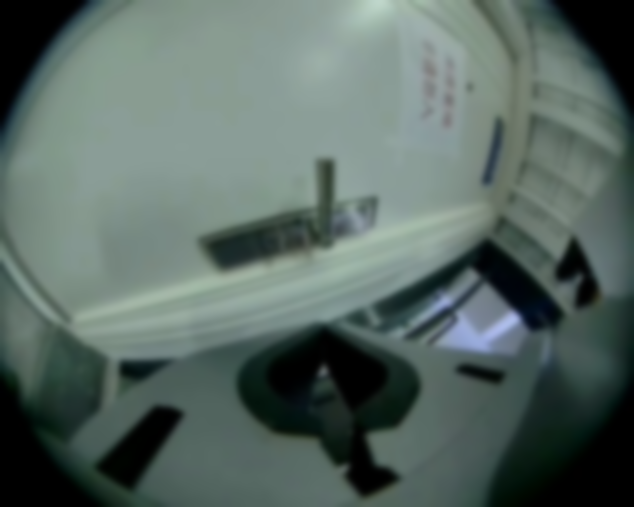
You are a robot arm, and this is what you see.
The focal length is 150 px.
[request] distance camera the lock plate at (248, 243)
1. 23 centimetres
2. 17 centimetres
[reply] 1. 23 centimetres
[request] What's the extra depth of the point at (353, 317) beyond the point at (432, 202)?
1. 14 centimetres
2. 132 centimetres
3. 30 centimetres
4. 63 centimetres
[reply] 1. 14 centimetres
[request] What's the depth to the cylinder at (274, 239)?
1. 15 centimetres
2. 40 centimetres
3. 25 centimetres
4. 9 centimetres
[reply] 3. 25 centimetres
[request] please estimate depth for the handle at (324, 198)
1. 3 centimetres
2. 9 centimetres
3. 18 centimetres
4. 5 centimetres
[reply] 3. 18 centimetres
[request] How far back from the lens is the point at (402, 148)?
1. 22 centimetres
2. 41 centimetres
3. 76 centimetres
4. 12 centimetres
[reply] 1. 22 centimetres
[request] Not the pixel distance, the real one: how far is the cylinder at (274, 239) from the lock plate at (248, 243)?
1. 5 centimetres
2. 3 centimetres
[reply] 1. 5 centimetres
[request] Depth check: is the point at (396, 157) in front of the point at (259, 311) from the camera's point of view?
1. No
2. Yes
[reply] 2. Yes
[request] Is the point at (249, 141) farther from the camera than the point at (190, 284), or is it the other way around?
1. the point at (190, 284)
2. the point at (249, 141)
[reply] 1. the point at (190, 284)
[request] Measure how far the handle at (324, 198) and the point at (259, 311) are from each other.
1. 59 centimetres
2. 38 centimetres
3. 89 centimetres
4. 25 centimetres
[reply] 4. 25 centimetres
